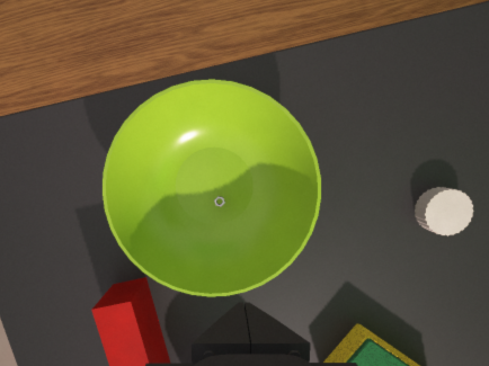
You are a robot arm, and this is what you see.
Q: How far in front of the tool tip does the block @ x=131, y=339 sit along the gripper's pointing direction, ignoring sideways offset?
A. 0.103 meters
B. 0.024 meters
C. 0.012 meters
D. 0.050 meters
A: A
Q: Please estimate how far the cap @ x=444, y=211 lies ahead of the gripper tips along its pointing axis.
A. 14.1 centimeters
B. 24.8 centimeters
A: A
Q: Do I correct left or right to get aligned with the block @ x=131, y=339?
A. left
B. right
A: A
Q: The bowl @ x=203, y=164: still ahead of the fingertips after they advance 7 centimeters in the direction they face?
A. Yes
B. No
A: A
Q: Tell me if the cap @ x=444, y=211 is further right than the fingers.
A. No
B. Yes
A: B
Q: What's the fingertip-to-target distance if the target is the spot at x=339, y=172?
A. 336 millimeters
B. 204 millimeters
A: B
